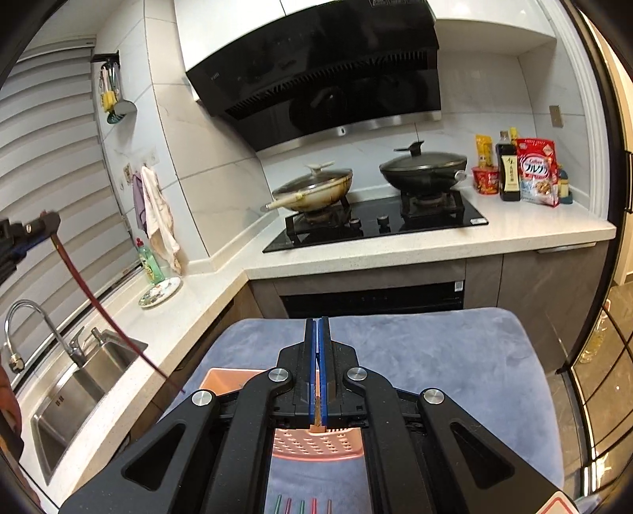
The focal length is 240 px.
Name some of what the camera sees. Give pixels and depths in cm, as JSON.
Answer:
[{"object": "grey-blue cloth", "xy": [415, 348], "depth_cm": 40.1}, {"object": "sink worktop", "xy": [173, 318], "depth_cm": 61.5}]

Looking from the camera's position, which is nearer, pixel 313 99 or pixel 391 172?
pixel 391 172

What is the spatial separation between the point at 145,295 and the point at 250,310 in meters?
0.459

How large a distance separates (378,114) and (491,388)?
1.008m

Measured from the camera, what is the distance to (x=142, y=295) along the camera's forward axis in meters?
0.864

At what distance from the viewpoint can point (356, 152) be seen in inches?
41.16

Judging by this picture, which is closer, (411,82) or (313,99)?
(411,82)

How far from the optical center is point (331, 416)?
64 mm

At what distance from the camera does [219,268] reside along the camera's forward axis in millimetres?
849

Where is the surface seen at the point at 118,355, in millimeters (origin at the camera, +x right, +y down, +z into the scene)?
(-716, 323, 619)

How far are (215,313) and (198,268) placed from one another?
0.296 meters

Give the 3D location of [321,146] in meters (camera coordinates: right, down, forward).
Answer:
(0.014, -0.571, 1.073)

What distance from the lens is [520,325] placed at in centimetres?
34.6

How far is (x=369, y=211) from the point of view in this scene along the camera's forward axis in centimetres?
93.4

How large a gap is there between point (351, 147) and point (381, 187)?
23.4 centimetres

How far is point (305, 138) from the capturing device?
1012 millimetres

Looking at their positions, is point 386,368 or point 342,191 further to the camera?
point 342,191

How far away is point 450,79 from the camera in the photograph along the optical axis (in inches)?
28.85
